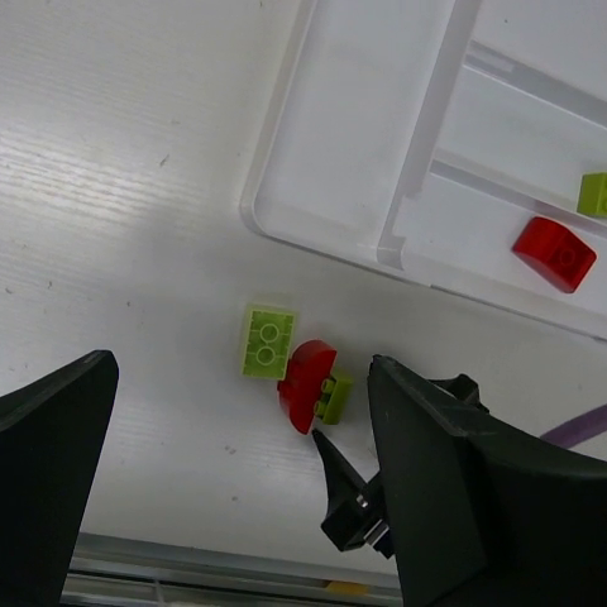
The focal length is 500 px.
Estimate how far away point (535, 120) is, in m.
0.371
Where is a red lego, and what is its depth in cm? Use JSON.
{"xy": [548, 245], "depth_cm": 36.7}
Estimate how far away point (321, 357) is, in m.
0.339
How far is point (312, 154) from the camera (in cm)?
34.4
